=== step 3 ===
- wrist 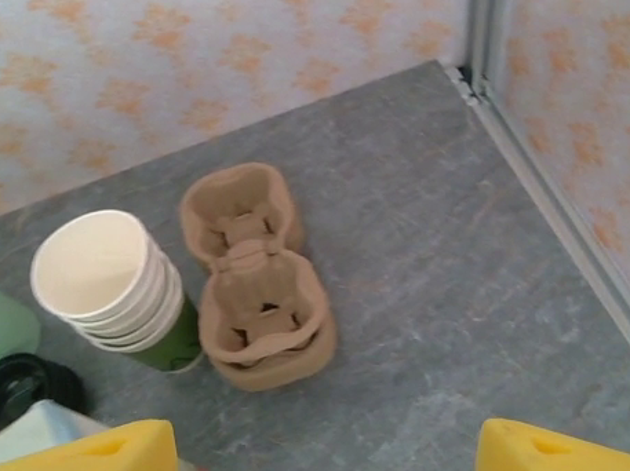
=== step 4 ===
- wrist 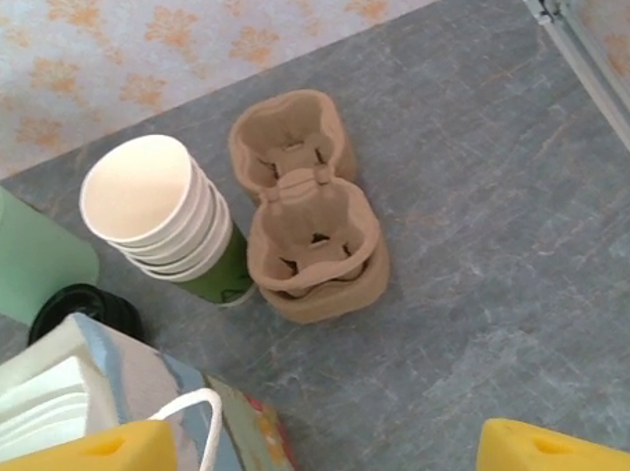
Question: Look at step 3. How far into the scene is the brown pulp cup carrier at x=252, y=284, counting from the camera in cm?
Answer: 47.1 centimetres

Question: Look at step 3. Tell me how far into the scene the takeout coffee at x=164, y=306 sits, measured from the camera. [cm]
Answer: 41.7 centimetres

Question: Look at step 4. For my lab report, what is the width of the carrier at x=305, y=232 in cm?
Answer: 9.5 centimetres

